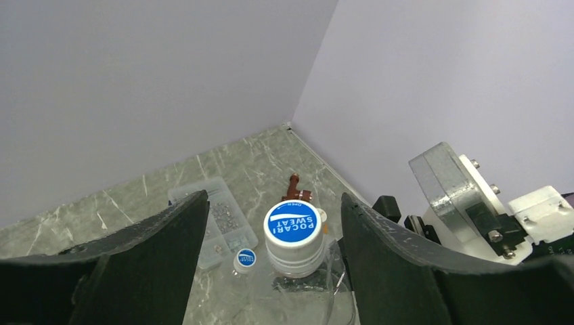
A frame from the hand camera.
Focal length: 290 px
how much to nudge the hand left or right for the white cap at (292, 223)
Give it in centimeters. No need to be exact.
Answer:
1 cm to the right.
